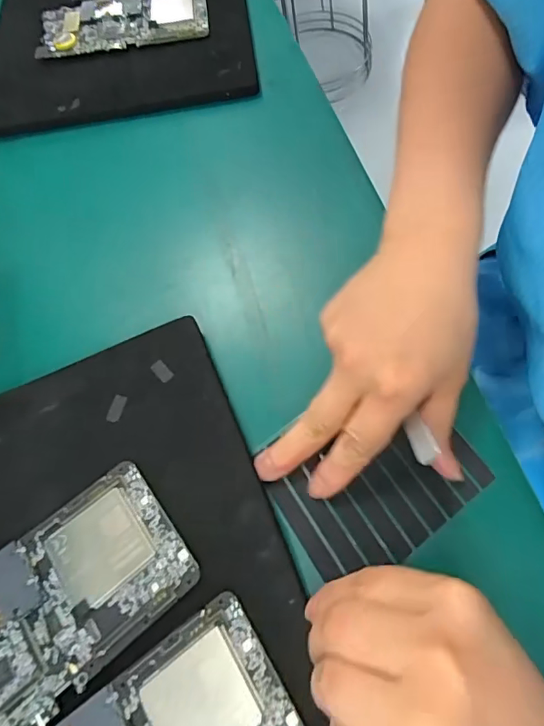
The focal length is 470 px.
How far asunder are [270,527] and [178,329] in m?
0.127

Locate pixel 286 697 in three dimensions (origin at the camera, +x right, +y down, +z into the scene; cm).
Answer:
(0.9, 14.6, 24.0)

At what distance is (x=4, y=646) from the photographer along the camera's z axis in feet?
0.823

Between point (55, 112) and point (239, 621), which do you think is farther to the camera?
point (55, 112)

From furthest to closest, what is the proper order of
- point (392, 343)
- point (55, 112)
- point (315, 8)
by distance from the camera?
1. point (315, 8)
2. point (55, 112)
3. point (392, 343)

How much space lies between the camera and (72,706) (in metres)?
0.243

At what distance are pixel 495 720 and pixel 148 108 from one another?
0.426 meters

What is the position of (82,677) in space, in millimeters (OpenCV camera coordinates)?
(-82, 136, 247)

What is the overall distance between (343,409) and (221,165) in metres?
0.275

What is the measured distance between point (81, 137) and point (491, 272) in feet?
1.143

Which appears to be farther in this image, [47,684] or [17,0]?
[17,0]

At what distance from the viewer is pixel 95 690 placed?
0.244 metres

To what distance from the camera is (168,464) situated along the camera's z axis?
0.276 metres

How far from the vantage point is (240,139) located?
39.7 cm

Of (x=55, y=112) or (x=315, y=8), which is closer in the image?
(x=55, y=112)

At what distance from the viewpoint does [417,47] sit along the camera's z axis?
282mm

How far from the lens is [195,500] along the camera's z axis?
0.269m

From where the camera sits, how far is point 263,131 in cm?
39.4

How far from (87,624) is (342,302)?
0.194m

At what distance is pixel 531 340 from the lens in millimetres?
231

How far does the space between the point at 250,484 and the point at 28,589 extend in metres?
0.111

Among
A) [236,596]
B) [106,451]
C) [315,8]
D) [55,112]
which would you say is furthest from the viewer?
[315,8]

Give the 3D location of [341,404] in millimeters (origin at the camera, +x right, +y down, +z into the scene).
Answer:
(37, 19, 248)
